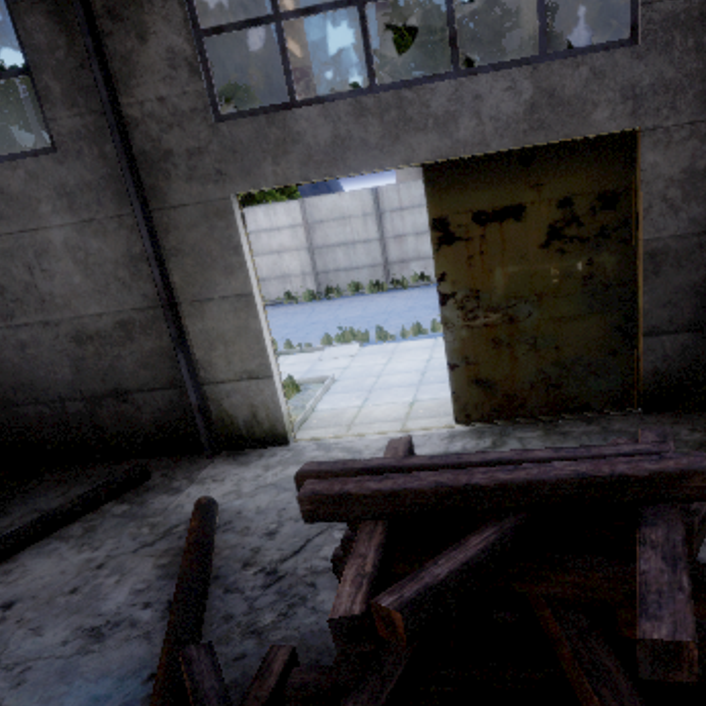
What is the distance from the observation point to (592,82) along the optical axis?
28.3 ft

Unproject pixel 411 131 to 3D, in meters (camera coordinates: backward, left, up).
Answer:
(-9.25, -0.82, 2.83)

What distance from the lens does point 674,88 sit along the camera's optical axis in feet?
27.7

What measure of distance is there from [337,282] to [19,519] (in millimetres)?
18859

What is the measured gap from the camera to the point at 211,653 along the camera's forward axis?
487 centimetres

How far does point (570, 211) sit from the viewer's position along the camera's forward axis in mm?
9231

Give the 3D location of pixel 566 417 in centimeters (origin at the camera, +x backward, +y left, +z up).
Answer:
(-987, -333, -104)

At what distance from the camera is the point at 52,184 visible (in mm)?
10549

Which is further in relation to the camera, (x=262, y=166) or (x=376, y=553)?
(x=262, y=166)

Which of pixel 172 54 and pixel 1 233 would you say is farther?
pixel 1 233

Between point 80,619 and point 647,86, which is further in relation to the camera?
point 647,86

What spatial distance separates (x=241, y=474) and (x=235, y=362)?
1.82m

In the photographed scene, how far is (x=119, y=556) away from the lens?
26.5 feet

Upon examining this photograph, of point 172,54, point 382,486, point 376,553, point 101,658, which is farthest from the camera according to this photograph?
point 172,54

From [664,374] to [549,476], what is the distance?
6.28 meters

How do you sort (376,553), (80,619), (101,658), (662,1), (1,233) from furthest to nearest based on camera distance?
1. (1,233)
2. (662,1)
3. (80,619)
4. (101,658)
5. (376,553)

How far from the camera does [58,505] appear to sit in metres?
10.1

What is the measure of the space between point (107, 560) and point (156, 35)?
6.85m

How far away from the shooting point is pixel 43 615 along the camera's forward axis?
7.05m

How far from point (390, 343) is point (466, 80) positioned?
352 inches

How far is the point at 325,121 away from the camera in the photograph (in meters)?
9.47

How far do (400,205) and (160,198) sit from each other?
55.9 ft

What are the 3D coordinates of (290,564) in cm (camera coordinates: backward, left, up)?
(-711, 69, -239)
